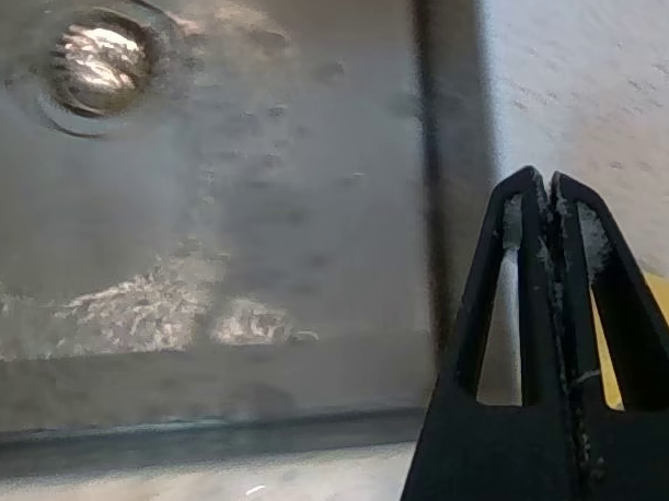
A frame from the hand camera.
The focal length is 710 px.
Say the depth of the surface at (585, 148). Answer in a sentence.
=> Looking through the camera, the surface at (585, 148) is about 29.0 centimeters away.
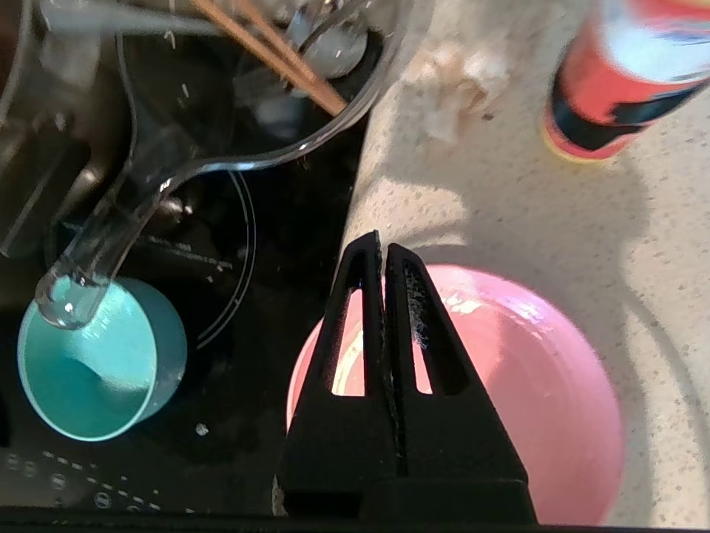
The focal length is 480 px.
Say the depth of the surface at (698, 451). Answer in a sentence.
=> Looking through the camera, the surface at (698, 451) is about 29.2 centimeters away.
